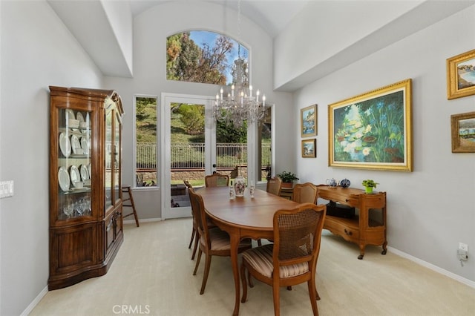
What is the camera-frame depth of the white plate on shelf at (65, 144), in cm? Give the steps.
Opposite edges: (62, 132), (67, 158)
Physical size parallel to the image plane ≈ 27.5 cm
Size in the image = √((67 − 62)² + (158 − 132)²) = 26 px
Focal length ≈ 220 px
Distance from the camera = focal length × physical size / size in the image = 220 × 27.5 / 26 = 232.7 cm
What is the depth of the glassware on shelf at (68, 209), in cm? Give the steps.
Opposite edges: (68, 199), (67, 218)
Physical size parallel to the image plane ≈ 19.7 cm
Size in the image = √((68 − 67)² + (218 − 199)²) = 19 px
Distance from the camera = focal length × physical size / size in the image = 220 × 19.7 / 19 = 228.1 cm
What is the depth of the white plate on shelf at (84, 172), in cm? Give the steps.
Opposite edges: (80, 164), (84, 181)
Physical size parallel to the image plane ≈ 19.5 cm
Size in the image = √((84 − 80)² + (181 − 164)²) = 17 px
Distance from the camera = focal length × physical size / size in the image = 220 × 19.5 / 17 = 252.4 cm
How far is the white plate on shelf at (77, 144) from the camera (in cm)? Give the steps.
Opposite edges: (72, 134), (79, 155)
Physical size parallel to the image plane ≈ 23.4 cm
Size in the image = √((79 − 72)² + (155 − 134)²) = 22 px
Distance from the camera = focal length × physical size / size in the image = 220 × 23.4 / 22 = 234.0 cm
